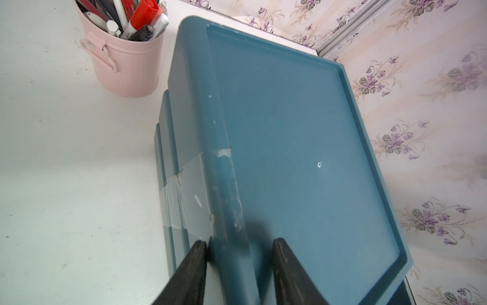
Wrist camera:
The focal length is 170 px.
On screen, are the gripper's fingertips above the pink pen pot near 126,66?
no
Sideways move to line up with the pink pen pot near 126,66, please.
5.9 in to the left
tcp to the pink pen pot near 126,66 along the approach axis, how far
7.3 in
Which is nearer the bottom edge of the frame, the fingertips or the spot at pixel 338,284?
the spot at pixel 338,284
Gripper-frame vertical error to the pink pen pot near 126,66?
3.1 in up
